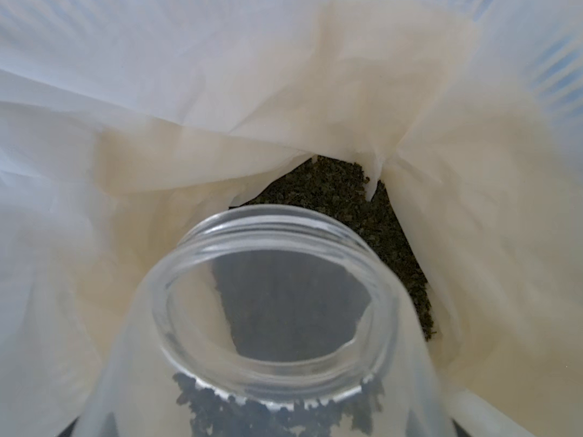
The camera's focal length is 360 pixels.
Q: Less than 310 mm from the camera: is that where the spot at pixel (502, 207) is?
(A) Yes
(B) No
A: (A) Yes
Q: What depth would a depth sensor at the camera report for the spot at pixel (376, 157)?
(A) 535 mm
(B) 927 mm
(C) 308 mm
A: (C) 308 mm
Q: From the spot at pixel (342, 206), how far is the spot at pixel (373, 200)?
(A) 6 mm
(B) 17 mm
(C) 10 mm
(D) 30 mm
A: (D) 30 mm
Q: which one closer to camera, the spot at pixel (519, 45) or the spot at pixel (342, 206)?
(A) the spot at pixel (519, 45)
(B) the spot at pixel (342, 206)
A: (A) the spot at pixel (519, 45)
Q: Going by depth from the camera, is the spot at pixel (563, 210) the nearer one relative to the spot at pixel (373, 200)?
(A) Yes
(B) No
A: (A) Yes
Q: dist the spot at pixel (563, 210) to the spot at pixel (519, 45)?
(A) 142 mm
(B) 661 mm
(C) 306 mm
(D) 66 mm
A: (D) 66 mm
